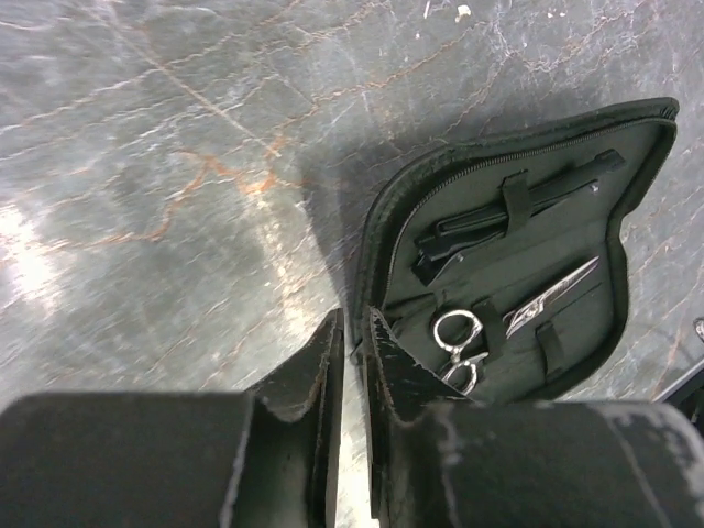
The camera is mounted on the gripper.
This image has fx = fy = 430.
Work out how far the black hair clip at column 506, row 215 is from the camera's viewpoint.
21.1 cm, roughly.
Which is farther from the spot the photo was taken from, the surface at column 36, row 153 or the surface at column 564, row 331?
the surface at column 564, row 331
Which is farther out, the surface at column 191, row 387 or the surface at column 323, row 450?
The surface at column 191, row 387, it's more distant.
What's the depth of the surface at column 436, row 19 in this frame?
Around 20.9 cm.
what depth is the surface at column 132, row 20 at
Depth: 15.2 cm.
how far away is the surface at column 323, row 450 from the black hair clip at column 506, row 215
approx 16.7 cm
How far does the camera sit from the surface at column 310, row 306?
21.1 cm or so.
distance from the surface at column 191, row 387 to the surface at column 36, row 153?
Approximately 10.9 cm.
